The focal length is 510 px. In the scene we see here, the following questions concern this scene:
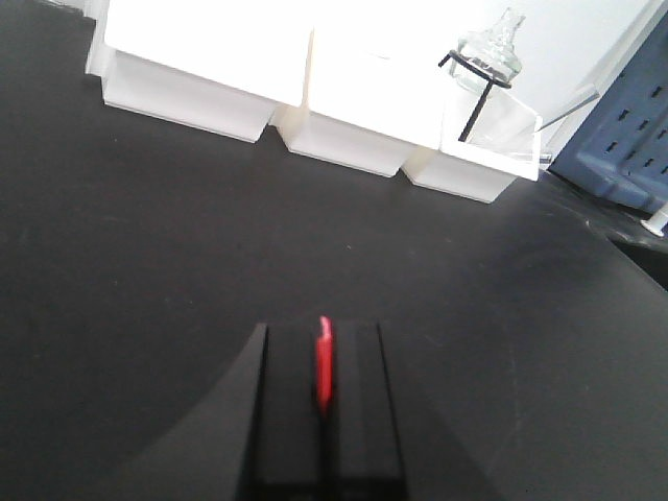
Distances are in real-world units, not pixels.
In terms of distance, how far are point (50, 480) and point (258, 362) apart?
0.127 meters

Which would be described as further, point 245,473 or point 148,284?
point 148,284

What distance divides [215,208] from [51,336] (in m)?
0.152

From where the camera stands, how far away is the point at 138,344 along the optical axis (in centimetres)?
23.7

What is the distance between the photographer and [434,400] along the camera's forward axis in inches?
11.84

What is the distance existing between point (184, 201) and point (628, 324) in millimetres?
458

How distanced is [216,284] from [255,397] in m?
0.214

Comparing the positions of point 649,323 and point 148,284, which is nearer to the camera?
point 148,284

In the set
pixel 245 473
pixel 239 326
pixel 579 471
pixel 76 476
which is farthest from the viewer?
pixel 579 471

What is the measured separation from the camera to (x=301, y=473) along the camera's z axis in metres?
0.077

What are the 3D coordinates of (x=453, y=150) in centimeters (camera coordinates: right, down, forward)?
(13.5, -7.9, 52.4)

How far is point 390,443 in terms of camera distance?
0.252 ft

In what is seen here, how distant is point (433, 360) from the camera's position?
33.0 cm

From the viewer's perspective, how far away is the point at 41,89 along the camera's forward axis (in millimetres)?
375

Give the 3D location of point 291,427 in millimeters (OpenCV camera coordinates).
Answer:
(-5, 32, 85)

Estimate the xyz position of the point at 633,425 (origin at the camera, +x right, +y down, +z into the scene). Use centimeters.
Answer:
(22.5, 14.1, 37.4)

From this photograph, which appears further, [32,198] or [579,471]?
[579,471]

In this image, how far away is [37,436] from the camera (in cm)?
18.5

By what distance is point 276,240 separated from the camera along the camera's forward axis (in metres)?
0.357

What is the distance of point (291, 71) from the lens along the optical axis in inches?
16.67

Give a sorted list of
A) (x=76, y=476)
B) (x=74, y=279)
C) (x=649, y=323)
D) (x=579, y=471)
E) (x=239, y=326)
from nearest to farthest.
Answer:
(x=76, y=476) < (x=74, y=279) < (x=239, y=326) < (x=579, y=471) < (x=649, y=323)

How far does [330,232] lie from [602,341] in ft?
0.888

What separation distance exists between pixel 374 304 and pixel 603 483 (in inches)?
6.72
